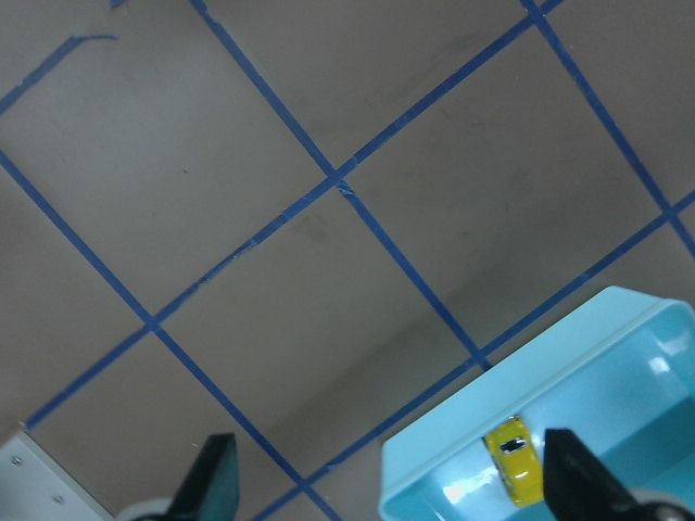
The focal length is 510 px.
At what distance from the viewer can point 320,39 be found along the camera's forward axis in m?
0.467

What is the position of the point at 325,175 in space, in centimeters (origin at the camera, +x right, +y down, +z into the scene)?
(-2.4, -8.3, 49.1)

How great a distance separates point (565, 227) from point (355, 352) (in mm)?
246

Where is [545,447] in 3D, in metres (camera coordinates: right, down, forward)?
(0.056, 0.053, 0.143)

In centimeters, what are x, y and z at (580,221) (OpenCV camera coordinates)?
(22.9, -3.8, 50.2)

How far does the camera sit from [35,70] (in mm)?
470

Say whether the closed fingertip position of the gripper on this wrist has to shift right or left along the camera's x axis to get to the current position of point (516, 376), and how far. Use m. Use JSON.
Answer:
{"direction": "right", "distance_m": 0.147}

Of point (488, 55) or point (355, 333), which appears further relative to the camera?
point (355, 333)

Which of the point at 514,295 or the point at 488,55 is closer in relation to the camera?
the point at 488,55

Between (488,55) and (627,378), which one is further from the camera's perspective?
(627,378)

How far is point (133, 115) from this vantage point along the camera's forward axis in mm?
479

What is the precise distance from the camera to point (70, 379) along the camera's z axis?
0.528 metres

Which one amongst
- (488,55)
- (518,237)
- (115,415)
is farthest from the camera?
(115,415)

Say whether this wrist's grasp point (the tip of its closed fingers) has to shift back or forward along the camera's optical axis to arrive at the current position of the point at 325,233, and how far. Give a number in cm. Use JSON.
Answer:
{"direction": "forward", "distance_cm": 34.2}

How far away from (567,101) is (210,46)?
0.339 meters

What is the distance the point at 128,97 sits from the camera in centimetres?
47.5

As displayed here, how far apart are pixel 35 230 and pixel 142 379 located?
183 millimetres

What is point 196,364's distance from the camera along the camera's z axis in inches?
20.76

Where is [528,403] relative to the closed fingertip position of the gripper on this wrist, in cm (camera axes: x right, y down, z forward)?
(14.1, 6.4, 27.1)

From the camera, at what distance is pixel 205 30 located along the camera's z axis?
465 millimetres

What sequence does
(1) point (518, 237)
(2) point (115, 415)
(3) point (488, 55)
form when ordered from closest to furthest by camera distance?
(3) point (488, 55) → (1) point (518, 237) → (2) point (115, 415)

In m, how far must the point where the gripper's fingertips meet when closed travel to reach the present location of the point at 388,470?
0.358

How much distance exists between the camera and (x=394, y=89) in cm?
47.6

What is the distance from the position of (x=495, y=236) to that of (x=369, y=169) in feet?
0.466

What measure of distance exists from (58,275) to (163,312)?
4.33 inches

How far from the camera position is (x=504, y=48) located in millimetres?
470

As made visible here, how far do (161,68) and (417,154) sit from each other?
25.4 centimetres
